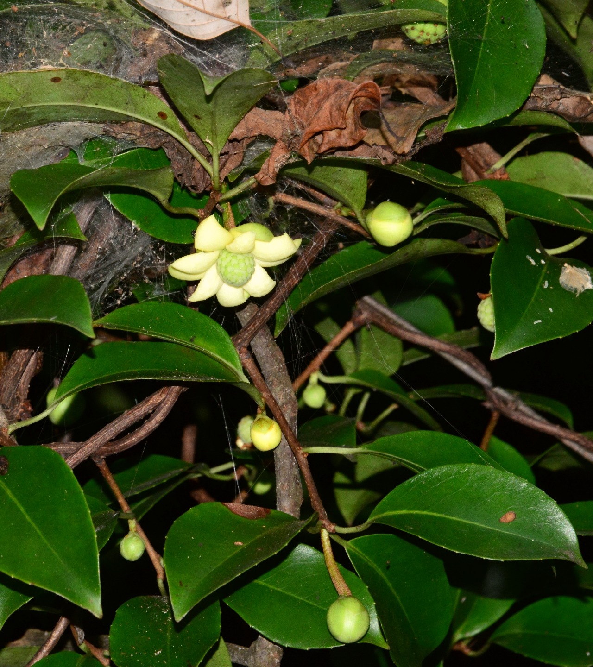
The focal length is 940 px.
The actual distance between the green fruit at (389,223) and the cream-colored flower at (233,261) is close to 3 centimetres.
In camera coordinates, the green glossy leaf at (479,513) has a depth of 16 centimetres.
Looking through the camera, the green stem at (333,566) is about 17 centimetres away.
